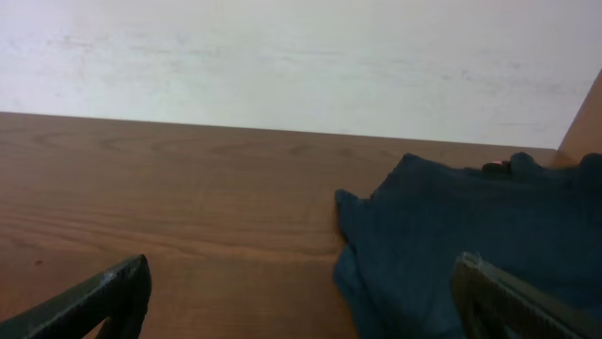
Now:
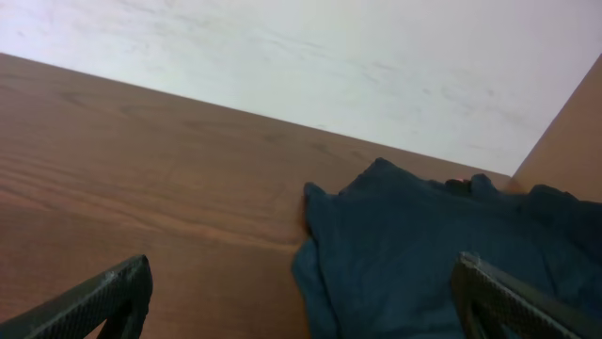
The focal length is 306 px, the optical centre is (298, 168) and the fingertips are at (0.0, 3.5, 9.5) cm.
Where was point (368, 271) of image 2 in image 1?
[410, 272]
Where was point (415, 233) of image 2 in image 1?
[454, 226]
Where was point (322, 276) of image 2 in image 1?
[364, 283]
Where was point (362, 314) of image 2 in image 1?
[410, 318]
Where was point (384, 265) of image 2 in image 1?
[425, 264]
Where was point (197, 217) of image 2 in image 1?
[235, 240]
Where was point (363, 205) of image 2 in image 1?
[397, 205]
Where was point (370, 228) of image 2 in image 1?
[406, 227]
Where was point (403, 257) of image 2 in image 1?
[444, 253]
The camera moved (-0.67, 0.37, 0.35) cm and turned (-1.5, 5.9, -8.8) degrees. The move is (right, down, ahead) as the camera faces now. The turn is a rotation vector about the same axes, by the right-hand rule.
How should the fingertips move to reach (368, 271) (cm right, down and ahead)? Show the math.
Same point in image 1: (410, 272)
Lens distortion: small
Without the rotation = (410, 272) rotated by (1.5, -5.9, 8.8) degrees = (359, 273)
Parallax in x = 359 - 368 = -9 px, too small to triangulate
Depth by eye ~ 27.1 cm
Right of the camera = (x - centre x) * depth / focal length = (368 - 298) * 27.1 / 306 = 6.2 cm
Down from the camera = (y - centre y) * depth / focal length = (271 - 168) * 27.1 / 306 = 9.1 cm
From the fingertips = (right, down, depth) - fingertips = (6.2, 9.1, 27.1) - (0.0, 3.5, 9.5) = (6.2, 5.6, 17.6) cm
If I closed now, would that point be between the fingertips? no
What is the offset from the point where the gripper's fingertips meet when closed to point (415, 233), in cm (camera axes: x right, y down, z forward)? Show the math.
Same point in image 1: (454, 226)
Lens distortion: small
Without the rotation = (454, 226) rotated by (1.5, -5.9, 8.8) degrees = (406, 235)
Parallax in x = 406 - 415 = -9 px, too small to triangulate
Depth by eye ~ 30.6 cm
Right of the camera = (x - centre x) * depth / focal length = (415 - 298) * 30.6 / 306 = 11.7 cm
Down from the camera = (y - centre y) * depth / focal length = (233 - 168) * 30.6 / 306 = 6.5 cm
From the fingertips = (right, down, depth) - fingertips = (11.7, 6.5, 30.6) - (0.0, 3.5, 9.5) = (11.7, 3.0, 21.1) cm
If I closed now, would that point be between the fingertips? no
